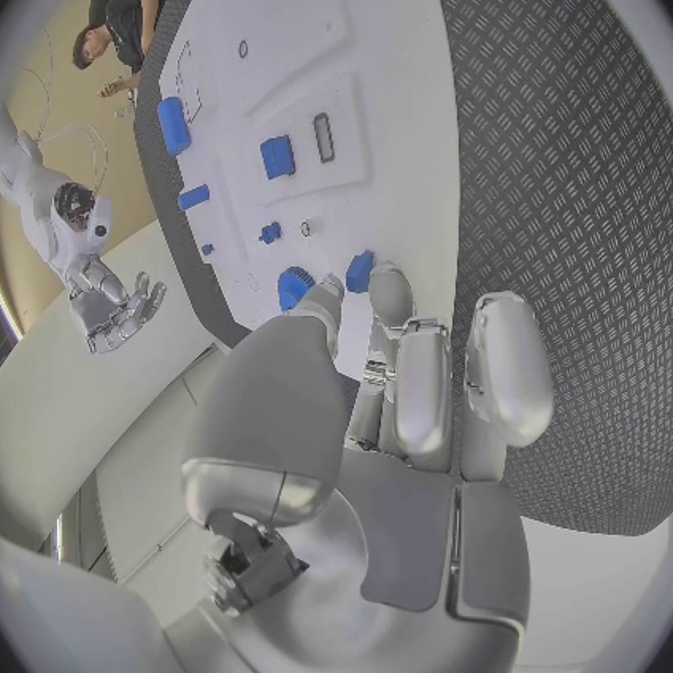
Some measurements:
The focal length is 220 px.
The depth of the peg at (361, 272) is 5.4 in.
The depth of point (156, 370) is 46.1 in.
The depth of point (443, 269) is 4.7 in.
